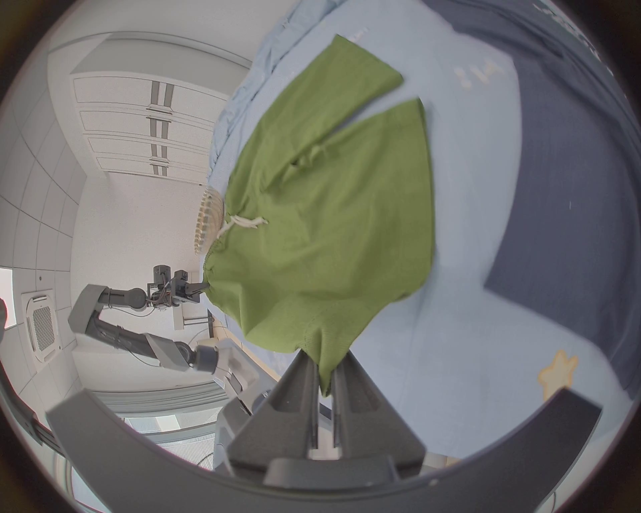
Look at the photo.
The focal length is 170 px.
* **point 264,208 distance from viewpoint (centimeters):** 26.8
* **extra camera distance point 207,316 compared to point 431,141 (centimeters):** 297.3
* **foreground pick, point 443,379 vs point 182,334:** point 443,379
* **point 427,246 camera depth (centimeters):** 11.4
* **point-to-point distance point 443,379–point 182,334 (centimeters):** 389.2
* **lens-to-point 301,236 distance (centimeters):** 20.3
